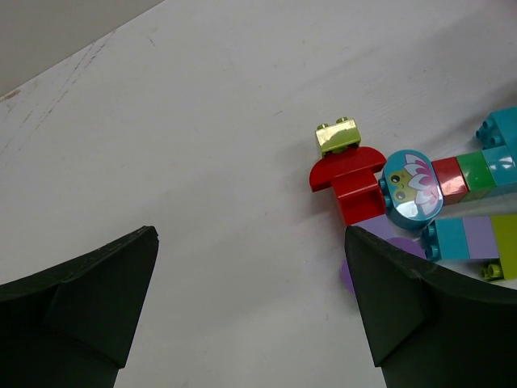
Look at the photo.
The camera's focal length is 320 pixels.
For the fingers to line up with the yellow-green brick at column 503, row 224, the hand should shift 18.5 centimetres to the right.
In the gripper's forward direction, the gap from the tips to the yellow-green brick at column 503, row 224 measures 4.8 centimetres.
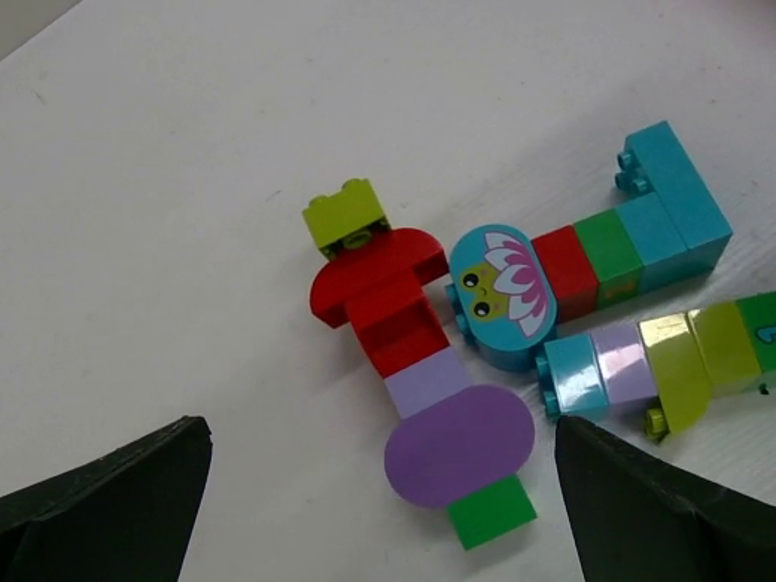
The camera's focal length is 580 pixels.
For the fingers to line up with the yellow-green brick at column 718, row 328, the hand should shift 13.2 centimetres to the right.
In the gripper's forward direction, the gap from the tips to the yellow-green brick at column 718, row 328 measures 7.3 centimetres.
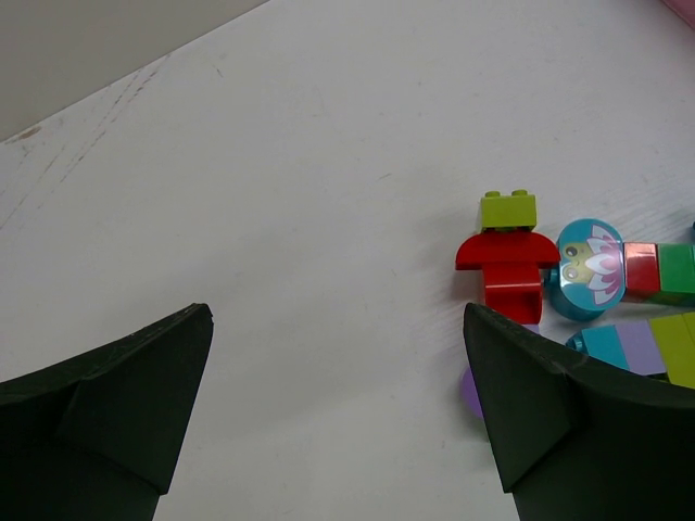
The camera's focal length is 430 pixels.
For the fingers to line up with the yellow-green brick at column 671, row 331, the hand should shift 19.6 centimetres to the right.
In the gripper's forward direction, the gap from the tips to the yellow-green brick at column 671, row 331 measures 4.4 centimetres.
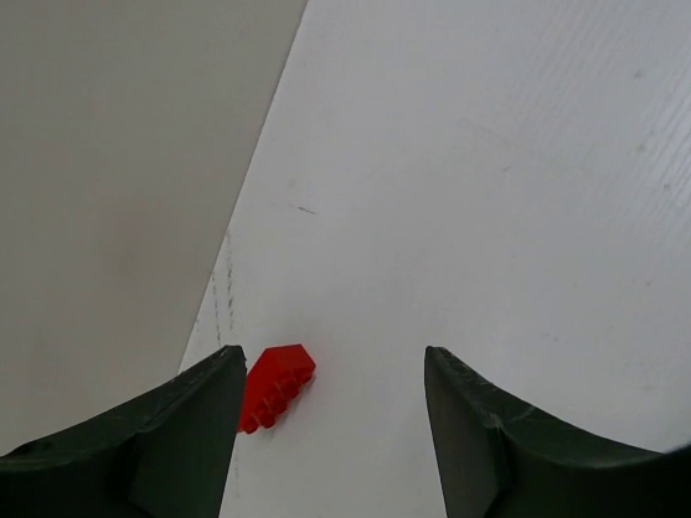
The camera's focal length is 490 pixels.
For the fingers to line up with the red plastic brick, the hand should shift 3.3 centimetres to the left.
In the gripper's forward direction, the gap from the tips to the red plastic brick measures 7.4 centimetres.
